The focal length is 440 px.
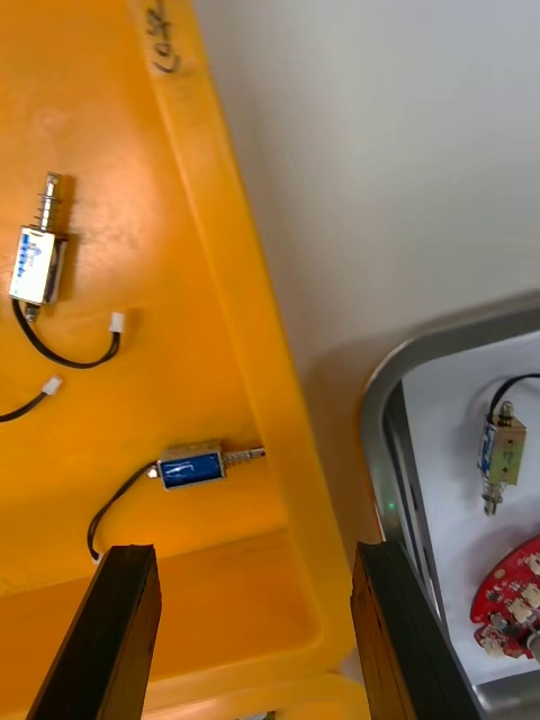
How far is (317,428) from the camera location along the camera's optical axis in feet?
0.71

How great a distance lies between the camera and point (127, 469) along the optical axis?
0.723 ft

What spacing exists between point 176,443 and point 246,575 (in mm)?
72

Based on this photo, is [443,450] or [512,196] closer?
[512,196]

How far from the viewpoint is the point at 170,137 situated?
0.394 feet

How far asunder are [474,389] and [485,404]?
0.033ft

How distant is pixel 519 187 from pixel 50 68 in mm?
200

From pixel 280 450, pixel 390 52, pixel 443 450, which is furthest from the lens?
pixel 443 450

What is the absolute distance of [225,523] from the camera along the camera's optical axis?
23.0cm

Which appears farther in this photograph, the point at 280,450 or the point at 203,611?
the point at 203,611

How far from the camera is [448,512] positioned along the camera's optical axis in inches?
9.04

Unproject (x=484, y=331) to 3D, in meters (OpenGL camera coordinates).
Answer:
(0.089, 0.007, -0.174)

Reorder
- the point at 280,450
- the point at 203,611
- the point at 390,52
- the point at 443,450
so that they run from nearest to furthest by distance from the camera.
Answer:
1. the point at 280,450
2. the point at 390,52
3. the point at 203,611
4. the point at 443,450

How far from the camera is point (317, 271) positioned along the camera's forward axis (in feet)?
0.65

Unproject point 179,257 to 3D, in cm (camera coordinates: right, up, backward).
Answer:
(-3.5, 4.0, -19.3)

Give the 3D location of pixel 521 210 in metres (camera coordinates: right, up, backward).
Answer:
(0.115, 0.060, -0.192)

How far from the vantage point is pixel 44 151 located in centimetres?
18.0

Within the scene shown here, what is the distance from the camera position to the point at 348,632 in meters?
0.17

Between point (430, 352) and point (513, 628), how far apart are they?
177mm

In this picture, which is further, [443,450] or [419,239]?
[443,450]

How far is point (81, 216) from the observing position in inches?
7.39

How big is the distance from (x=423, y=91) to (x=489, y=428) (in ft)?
0.50

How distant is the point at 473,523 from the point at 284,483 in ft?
0.46
